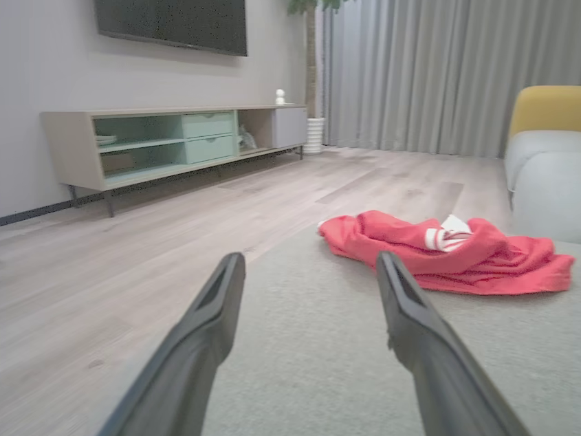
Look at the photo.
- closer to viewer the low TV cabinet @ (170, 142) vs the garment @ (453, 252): the garment
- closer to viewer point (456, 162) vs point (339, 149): point (456, 162)
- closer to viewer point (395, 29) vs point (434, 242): point (434, 242)
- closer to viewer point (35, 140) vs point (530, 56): point (35, 140)
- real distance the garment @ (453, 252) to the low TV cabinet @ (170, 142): 196 cm
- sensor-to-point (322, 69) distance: 401 cm
